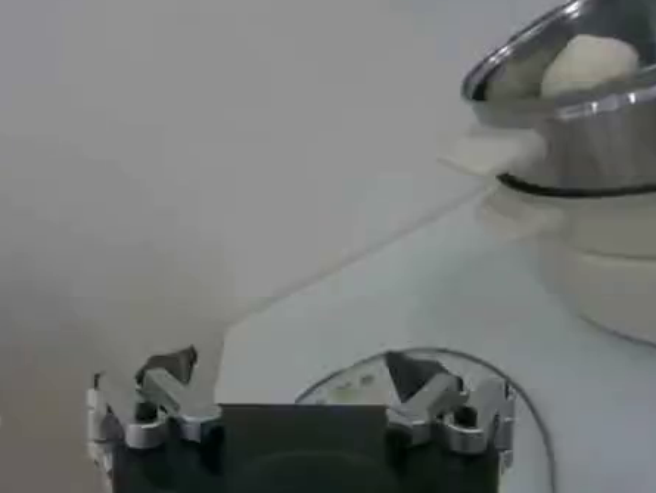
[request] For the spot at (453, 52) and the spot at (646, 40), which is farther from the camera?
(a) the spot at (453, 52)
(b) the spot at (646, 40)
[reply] a
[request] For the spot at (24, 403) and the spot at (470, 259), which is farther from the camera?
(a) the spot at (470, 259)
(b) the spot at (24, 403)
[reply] b
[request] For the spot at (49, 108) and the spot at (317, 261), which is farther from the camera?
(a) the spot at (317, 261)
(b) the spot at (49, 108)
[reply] a
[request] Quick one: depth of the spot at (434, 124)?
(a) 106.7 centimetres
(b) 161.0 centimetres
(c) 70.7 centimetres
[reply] c
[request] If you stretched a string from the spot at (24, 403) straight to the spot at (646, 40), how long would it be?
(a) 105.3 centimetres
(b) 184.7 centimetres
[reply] a
